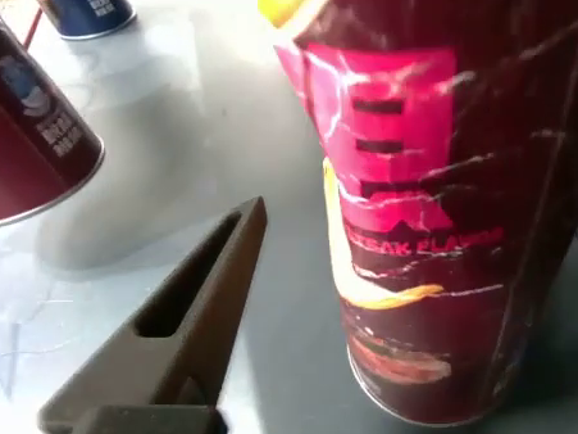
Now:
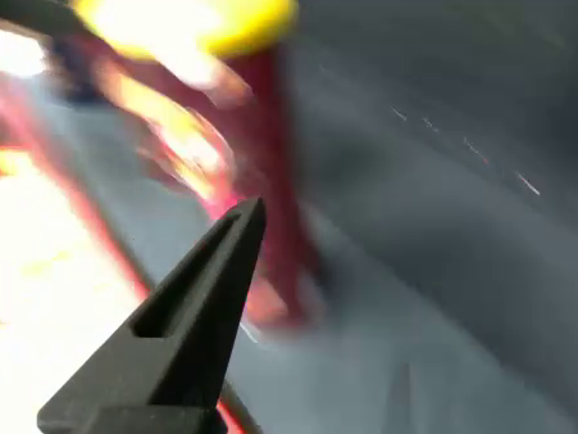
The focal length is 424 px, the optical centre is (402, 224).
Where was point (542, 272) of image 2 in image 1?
out of view
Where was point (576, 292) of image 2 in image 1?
out of view
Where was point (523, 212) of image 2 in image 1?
out of view
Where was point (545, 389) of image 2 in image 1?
out of view
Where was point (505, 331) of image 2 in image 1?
out of view
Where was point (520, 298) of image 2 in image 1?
out of view
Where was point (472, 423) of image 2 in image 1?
out of view
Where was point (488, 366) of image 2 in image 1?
out of view
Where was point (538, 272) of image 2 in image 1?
out of view
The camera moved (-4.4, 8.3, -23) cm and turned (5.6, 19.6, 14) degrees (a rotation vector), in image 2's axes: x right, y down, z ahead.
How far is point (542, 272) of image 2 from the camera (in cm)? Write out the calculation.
Match in image 1: out of view, so can't triangulate
Estimated depth ≈ 32.0 cm
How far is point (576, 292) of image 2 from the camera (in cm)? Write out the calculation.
Match in image 1: out of view, so can't triangulate
Estimated depth ≈ 30.8 cm
